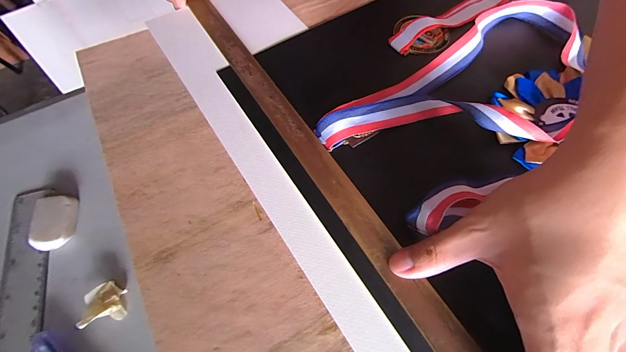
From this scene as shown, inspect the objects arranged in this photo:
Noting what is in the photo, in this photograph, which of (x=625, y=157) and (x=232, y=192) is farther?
(x=232, y=192)

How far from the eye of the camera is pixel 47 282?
198 mm

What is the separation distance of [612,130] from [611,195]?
0.030 metres

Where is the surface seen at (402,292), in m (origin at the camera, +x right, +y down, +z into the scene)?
(0.060, 0.078, 0.182)

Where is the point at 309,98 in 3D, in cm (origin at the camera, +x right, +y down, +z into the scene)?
(-0.4, -8.8, 31.0)

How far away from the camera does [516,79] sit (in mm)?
256

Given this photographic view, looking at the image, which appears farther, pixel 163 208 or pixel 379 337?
pixel 163 208

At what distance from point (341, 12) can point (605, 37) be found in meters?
0.238

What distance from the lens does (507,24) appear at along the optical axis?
302 millimetres

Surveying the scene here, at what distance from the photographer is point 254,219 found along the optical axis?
0.211 m

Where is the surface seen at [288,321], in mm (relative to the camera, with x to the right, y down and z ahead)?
(-16, 97, 181)

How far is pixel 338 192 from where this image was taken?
213 mm

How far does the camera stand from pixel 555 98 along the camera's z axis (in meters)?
0.252

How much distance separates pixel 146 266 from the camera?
0.194 metres

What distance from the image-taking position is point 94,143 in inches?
9.69

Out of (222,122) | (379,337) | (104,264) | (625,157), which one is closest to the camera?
(625,157)

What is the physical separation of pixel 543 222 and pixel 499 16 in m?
0.281

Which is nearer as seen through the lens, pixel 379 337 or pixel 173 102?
pixel 379 337

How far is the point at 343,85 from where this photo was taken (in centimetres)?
32.2

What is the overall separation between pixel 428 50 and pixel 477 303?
24.0 cm

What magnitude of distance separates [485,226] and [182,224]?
0.204 metres

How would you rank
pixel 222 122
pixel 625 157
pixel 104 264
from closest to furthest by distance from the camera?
pixel 625 157 → pixel 104 264 → pixel 222 122

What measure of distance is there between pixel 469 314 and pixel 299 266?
0.121 metres
